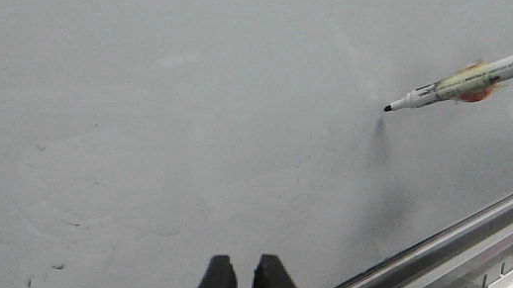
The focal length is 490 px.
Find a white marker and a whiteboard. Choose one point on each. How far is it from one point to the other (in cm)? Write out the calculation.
White marker: pixel (473, 82), depth ≈ 35.5 cm
Whiteboard: pixel (154, 104), depth ≈ 29.2 cm
Offset across the image ≈ 22.0 cm
Depth offset = 35.5 - 29.2 = 6.3 cm
Straight-line distance = √(offset across the image² + depth offset²) = √(22.0² + 6.3²) = 22.9 cm
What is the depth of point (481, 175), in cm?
52.3
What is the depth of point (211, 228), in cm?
34.1
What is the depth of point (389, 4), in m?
0.380
